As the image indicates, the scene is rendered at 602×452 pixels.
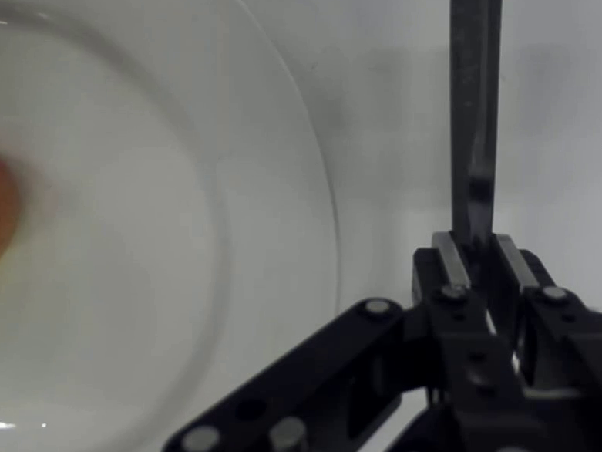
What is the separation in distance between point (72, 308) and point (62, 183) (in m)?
0.05

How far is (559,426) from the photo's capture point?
0.08 metres

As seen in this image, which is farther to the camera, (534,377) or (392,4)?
(392,4)

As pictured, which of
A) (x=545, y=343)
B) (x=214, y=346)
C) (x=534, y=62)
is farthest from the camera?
(x=214, y=346)

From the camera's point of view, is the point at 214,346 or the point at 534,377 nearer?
the point at 534,377

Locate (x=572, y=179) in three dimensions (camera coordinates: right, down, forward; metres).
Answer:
(0.097, -0.017, 0.178)

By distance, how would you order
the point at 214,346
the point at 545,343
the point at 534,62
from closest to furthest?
1. the point at 545,343
2. the point at 534,62
3. the point at 214,346

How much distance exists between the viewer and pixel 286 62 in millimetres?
189

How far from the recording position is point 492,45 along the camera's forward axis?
150mm

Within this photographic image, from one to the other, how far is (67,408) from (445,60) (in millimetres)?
189

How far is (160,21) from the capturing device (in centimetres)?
17.8

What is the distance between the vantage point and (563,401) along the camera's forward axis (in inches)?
3.44

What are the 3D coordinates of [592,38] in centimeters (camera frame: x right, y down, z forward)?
(10.1, -6.5, 17.0)

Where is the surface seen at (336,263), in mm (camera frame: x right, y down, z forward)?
(12, 12, 173)

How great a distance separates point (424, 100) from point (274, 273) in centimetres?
8.0

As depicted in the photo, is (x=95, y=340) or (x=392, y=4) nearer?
(x=392, y=4)

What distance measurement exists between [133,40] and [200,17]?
26 millimetres

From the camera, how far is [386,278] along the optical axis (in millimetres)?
193

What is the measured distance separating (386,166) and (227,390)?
3.80 inches

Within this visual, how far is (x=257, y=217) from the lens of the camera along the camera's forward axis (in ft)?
0.60

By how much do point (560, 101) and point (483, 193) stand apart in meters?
0.05

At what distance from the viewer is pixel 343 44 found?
0.18 m

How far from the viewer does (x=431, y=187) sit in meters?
0.19
